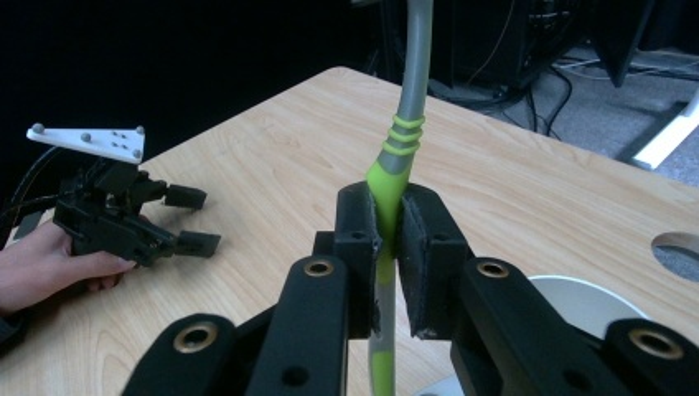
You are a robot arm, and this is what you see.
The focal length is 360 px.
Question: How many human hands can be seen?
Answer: One

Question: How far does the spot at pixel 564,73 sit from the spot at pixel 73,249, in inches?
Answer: 78.6 in

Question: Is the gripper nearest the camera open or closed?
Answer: Closed on an object

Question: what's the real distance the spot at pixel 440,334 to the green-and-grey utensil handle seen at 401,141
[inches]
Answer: 1.8 in

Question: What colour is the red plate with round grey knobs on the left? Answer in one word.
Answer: White

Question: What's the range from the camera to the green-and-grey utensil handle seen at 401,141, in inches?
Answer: 3.5 in

